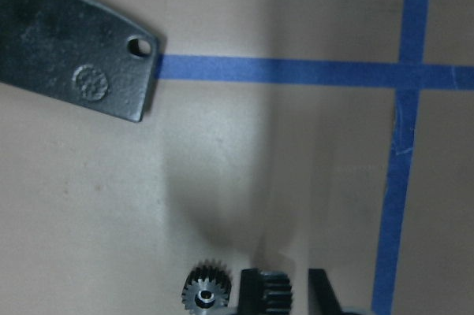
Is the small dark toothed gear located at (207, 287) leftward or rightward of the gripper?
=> left
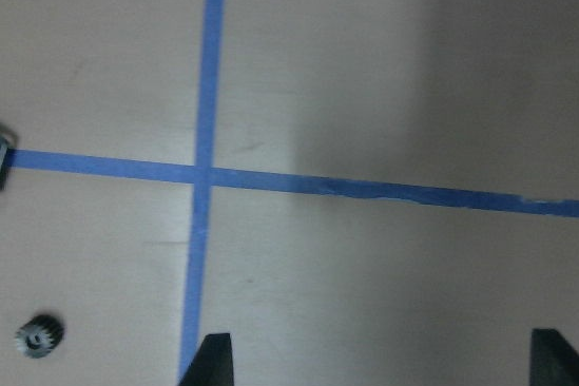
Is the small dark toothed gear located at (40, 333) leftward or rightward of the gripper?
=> left
